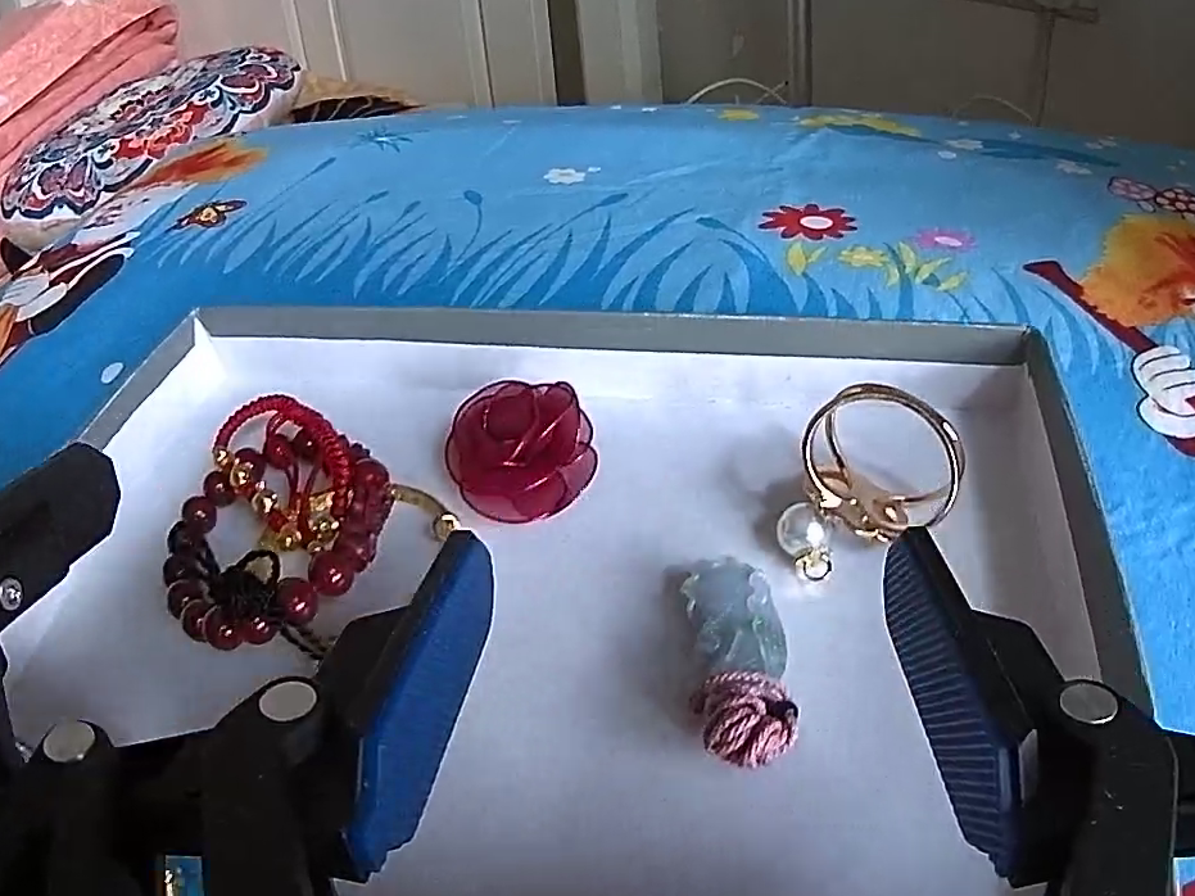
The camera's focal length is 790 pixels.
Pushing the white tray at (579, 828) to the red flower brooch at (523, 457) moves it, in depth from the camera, farther
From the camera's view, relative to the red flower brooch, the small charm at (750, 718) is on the right.
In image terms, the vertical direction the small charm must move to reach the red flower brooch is up.
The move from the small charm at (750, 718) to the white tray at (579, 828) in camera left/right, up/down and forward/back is 35mm left, 27mm down and 2mm back.
